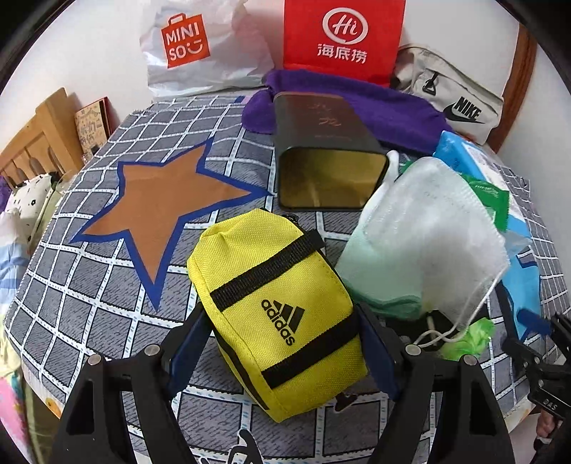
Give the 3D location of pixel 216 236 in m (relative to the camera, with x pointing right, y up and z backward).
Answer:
(-0.033, 0.006, -0.108)

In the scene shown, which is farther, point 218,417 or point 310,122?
point 310,122

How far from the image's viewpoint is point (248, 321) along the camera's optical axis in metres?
0.10

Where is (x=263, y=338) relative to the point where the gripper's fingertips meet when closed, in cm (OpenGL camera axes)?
(-0.8, -0.7, 3.6)

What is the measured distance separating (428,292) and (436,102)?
0.47 metres

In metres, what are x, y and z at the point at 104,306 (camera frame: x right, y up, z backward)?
(-0.135, -0.044, -0.121)

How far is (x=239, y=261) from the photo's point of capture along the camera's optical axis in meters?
0.11

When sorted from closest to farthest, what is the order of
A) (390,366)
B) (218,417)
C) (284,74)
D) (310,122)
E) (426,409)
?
1. (426,409)
2. (390,366)
3. (218,417)
4. (310,122)
5. (284,74)

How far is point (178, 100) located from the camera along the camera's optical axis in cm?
30.1

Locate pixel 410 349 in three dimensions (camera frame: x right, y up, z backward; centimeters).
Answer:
(5.1, -4.0, -6.9)

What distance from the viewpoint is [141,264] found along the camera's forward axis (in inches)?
5.64

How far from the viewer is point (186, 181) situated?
0.19 metres

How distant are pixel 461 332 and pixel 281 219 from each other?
0.475ft

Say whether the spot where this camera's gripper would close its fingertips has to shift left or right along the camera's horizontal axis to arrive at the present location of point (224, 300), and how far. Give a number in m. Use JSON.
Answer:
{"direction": "left", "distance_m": 0.027}

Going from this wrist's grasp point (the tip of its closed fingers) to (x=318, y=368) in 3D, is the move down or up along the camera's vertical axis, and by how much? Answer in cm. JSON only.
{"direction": "down", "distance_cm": 2.1}

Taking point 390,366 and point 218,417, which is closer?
point 390,366

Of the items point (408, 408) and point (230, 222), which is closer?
point (408, 408)

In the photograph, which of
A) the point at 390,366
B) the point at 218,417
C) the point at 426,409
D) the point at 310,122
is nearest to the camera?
the point at 426,409

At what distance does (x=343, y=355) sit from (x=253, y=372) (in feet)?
0.14

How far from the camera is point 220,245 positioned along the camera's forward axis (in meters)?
0.11

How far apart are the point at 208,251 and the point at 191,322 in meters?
0.04

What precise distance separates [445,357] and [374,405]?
58mm

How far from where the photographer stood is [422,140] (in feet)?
0.71

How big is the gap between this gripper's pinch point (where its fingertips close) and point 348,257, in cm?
5.4

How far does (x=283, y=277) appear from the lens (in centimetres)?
10.5

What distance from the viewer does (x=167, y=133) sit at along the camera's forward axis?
24.3cm

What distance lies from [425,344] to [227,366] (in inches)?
4.89
